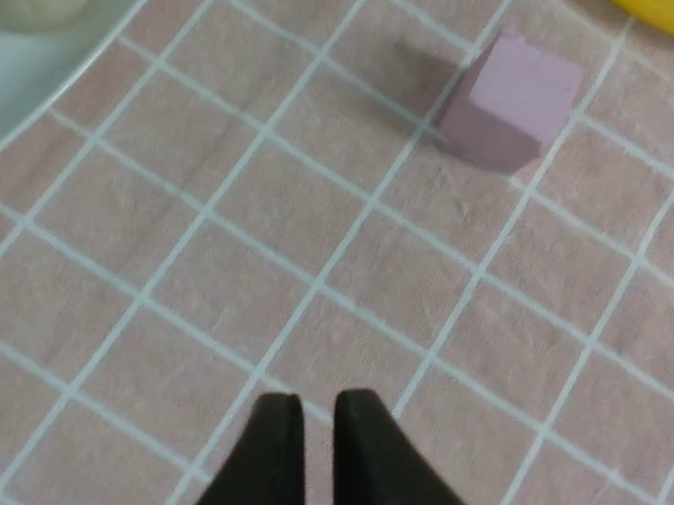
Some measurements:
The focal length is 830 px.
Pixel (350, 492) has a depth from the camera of 9.9 cm.
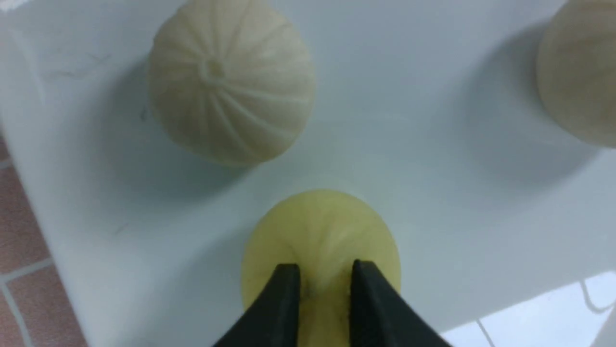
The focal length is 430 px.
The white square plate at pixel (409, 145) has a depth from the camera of 15.7 cm.
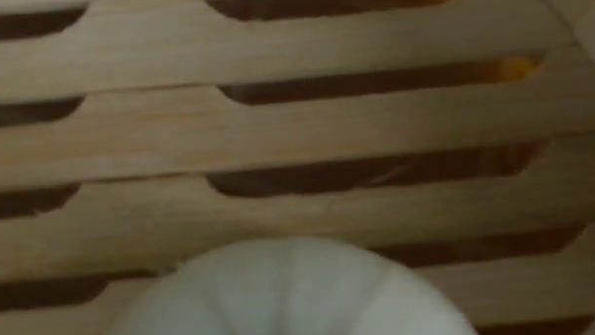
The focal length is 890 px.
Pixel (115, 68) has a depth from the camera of 15.5 cm.
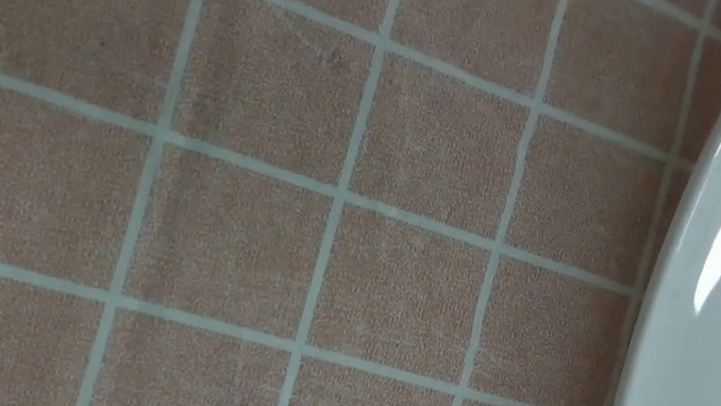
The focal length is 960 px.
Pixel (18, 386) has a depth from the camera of 20.2 cm.
